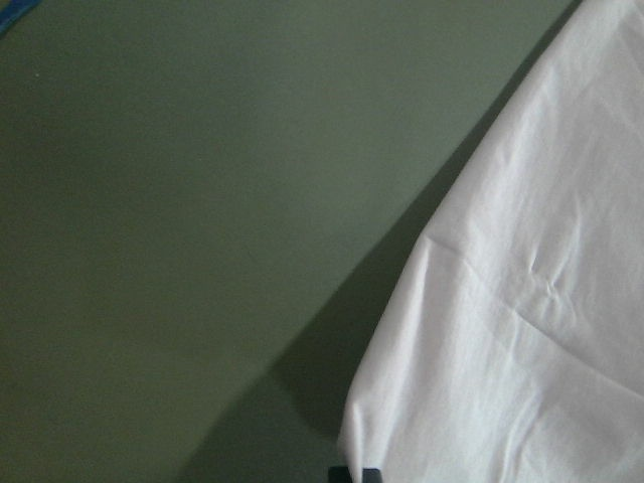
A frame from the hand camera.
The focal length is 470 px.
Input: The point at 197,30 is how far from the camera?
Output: 22.1 centimetres
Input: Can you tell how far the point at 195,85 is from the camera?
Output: 21.8 centimetres
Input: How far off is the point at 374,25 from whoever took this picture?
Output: 23.1 centimetres
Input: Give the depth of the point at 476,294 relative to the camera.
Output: 22.1 centimetres
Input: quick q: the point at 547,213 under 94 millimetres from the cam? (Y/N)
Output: N
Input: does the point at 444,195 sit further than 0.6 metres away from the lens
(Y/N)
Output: N
